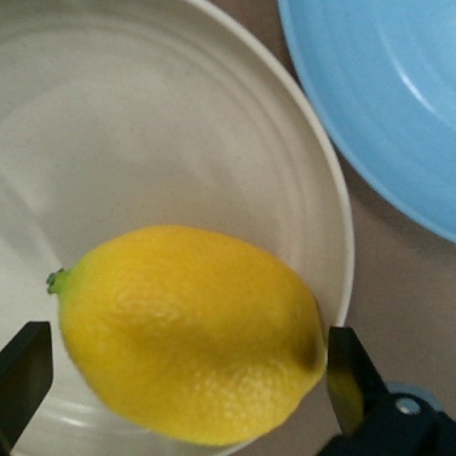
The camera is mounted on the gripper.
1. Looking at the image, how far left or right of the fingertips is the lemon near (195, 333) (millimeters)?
right 3
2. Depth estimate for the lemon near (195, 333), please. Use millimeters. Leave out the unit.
132
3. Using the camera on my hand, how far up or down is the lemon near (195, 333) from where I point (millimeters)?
up 19
